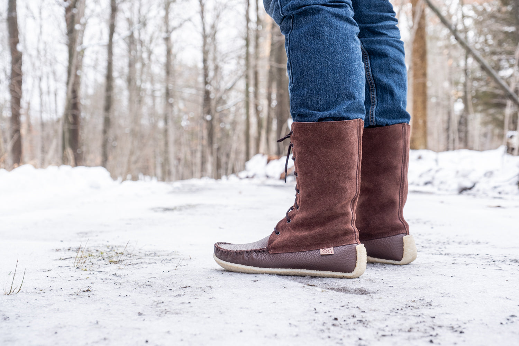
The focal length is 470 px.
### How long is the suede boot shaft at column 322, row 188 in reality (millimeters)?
245 millimeters.

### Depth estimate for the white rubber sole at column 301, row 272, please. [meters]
0.879 meters.

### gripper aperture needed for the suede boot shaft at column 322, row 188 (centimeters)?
11.7 centimeters.

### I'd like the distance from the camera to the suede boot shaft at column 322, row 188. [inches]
34.5 inches.

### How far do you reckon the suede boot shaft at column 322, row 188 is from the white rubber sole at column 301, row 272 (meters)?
0.162 meters.

